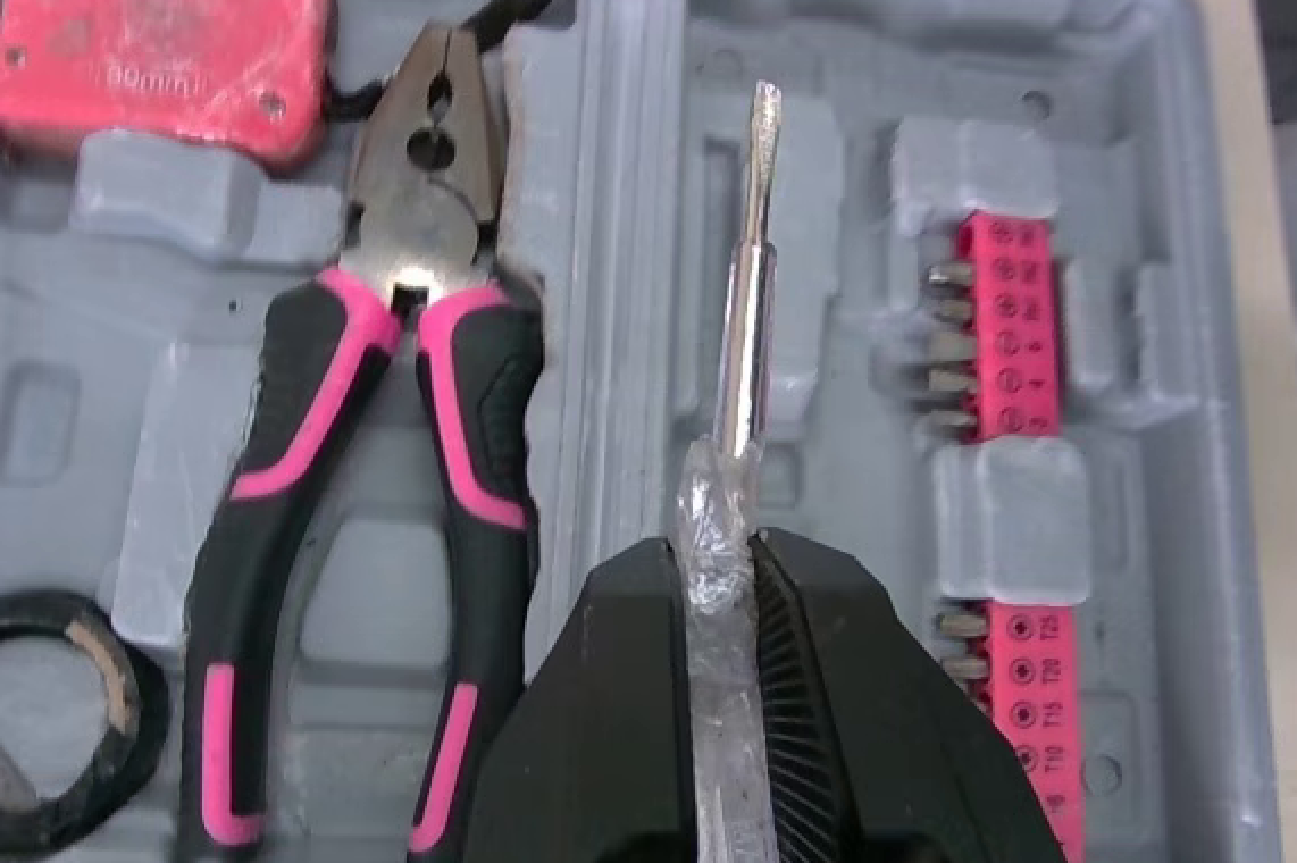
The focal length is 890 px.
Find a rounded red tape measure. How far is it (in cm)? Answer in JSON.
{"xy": [162, 46], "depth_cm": 16.4}
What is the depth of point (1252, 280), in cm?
19.2
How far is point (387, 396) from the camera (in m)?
0.17
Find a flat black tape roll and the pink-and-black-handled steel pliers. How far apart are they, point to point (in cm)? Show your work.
Flat black tape roll: at (132, 716), depth: about 14.5 cm
Pink-and-black-handled steel pliers: at (414, 285), depth: about 16.2 cm
Offset in the image plane: about 8.6 cm
Depth offset = 16.2 - 14.5 = 1.7 cm
Total distance = sqrt(offset in the image plane^2 + depth offset^2) = sqrt(8.6^2 + 1.7^2) = 8.8 cm
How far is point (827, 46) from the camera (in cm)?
18.8
